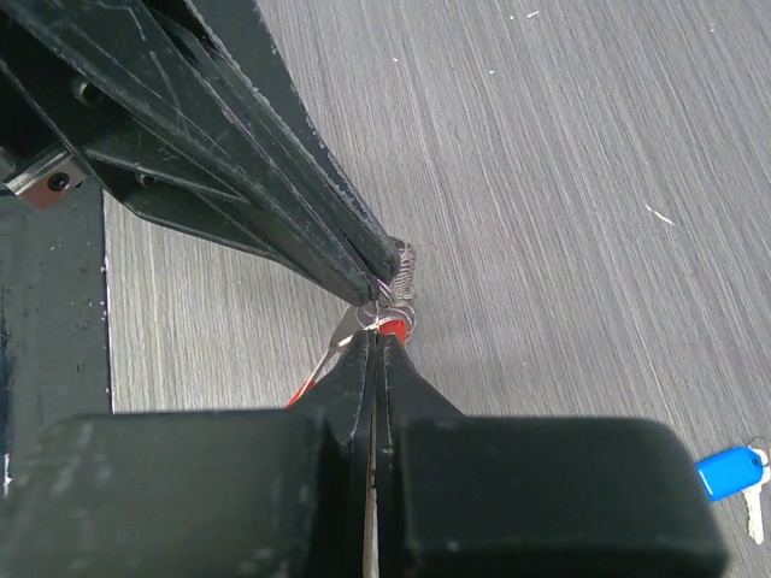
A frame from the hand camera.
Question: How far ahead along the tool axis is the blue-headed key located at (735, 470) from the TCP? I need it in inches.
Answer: 0.6 inches.

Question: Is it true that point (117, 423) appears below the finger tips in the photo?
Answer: Yes.

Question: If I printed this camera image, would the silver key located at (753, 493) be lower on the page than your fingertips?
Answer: Yes.

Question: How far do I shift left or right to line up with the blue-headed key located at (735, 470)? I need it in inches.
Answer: Right by 8.3 inches.

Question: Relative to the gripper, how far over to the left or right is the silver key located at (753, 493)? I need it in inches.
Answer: Right by 8.7 inches.

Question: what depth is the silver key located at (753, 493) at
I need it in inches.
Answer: 10.9 inches.

